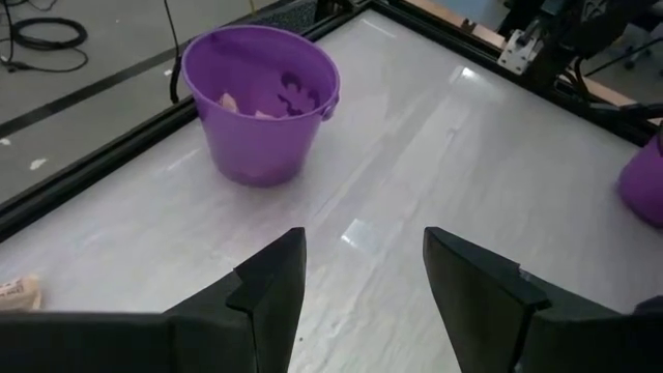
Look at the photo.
Q: In the gripper's frame, what is the left/right and up/down move toward the purple bucket located at (252, 62)?
A: left by 11 cm / up by 6 cm
Q: The black frame rail located at (39, 200) left of the gripper?
A: yes
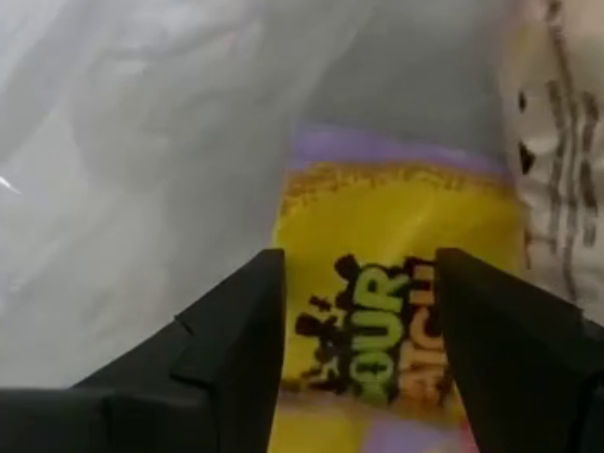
Q: In the gripper's frame, what is the left/right and up/down move toward the packet located at (391, 201)?
A: right by 0 cm / up by 2 cm
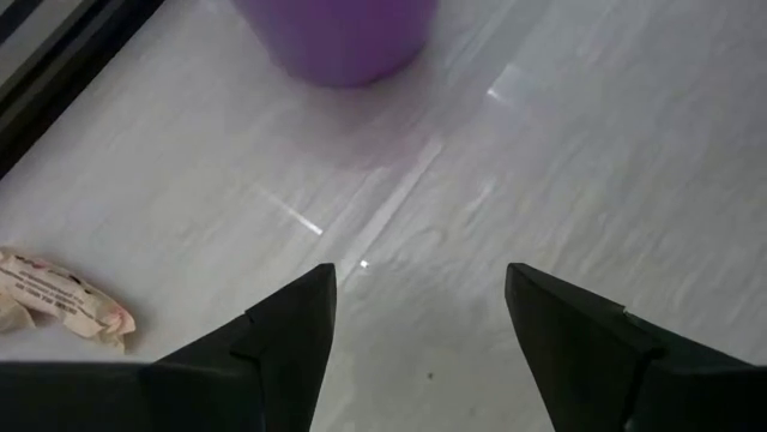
Q: In the gripper's frame, what is the left/right and up/down move toward the purple bucket located at (342, 42)?
A: left by 3 cm / up by 7 cm
